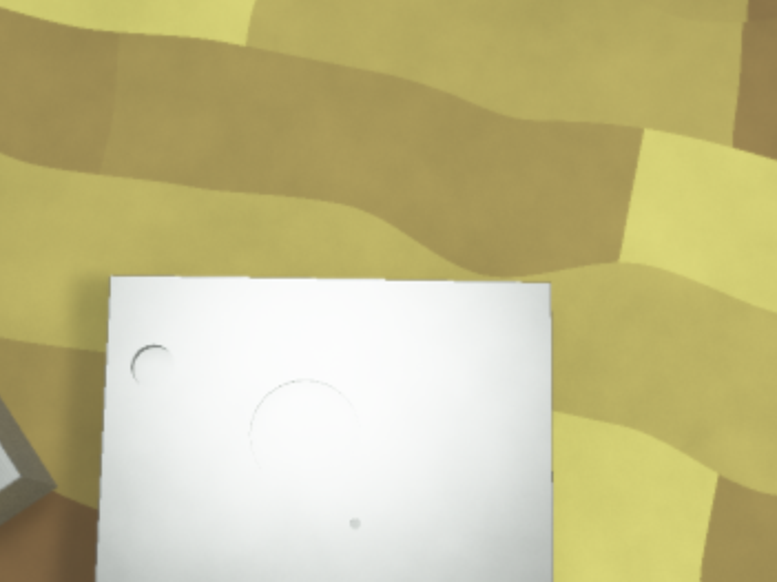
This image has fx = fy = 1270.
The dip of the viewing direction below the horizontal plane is 77 deg.
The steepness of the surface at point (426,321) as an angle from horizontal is 0 deg.
